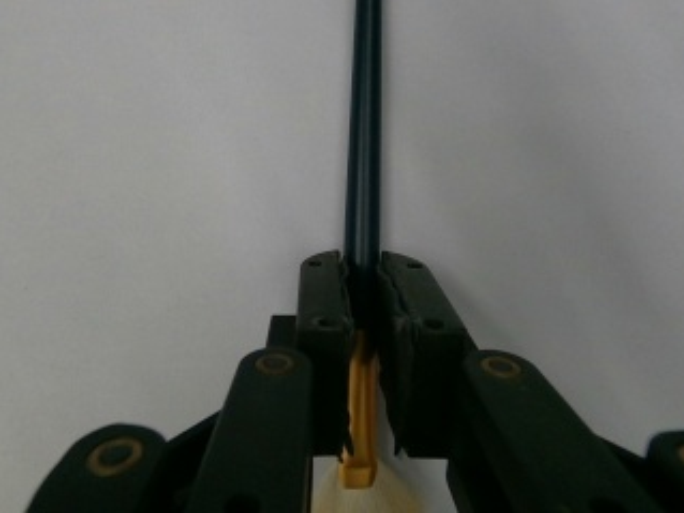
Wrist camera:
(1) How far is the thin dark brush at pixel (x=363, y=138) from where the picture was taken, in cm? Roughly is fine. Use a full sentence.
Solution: From where the picture was taken, the thin dark brush at pixel (x=363, y=138) is about 11 centimetres away.
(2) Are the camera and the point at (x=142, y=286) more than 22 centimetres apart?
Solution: no
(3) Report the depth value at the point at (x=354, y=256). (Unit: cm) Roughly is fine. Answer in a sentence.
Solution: The camera's distance to the point at (x=354, y=256) comes out to 9 centimetres.
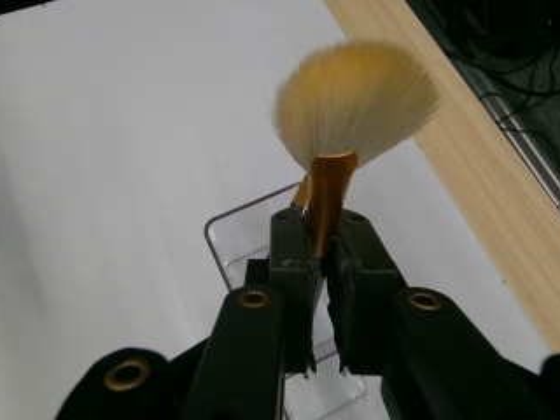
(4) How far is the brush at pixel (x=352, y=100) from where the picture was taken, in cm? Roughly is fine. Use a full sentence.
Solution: From where the picture was taken, the brush at pixel (x=352, y=100) is about 8 centimetres away.
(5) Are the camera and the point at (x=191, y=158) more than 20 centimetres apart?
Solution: yes
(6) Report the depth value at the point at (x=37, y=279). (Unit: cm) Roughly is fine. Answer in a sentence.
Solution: The camera's distance to the point at (x=37, y=279) comes out to 28 centimetres.
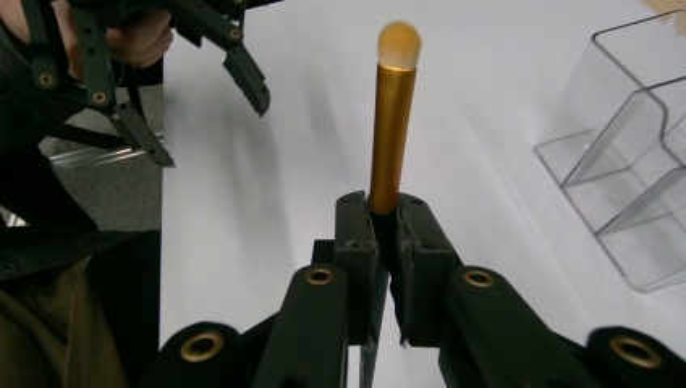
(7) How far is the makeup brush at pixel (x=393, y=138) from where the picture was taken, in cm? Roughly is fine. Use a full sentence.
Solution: From where the picture was taken, the makeup brush at pixel (x=393, y=138) is about 8 centimetres away.
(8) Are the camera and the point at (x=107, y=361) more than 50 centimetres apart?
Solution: no
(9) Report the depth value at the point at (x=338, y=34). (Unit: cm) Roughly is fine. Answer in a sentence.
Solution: The camera's distance to the point at (x=338, y=34) comes out to 39 centimetres.
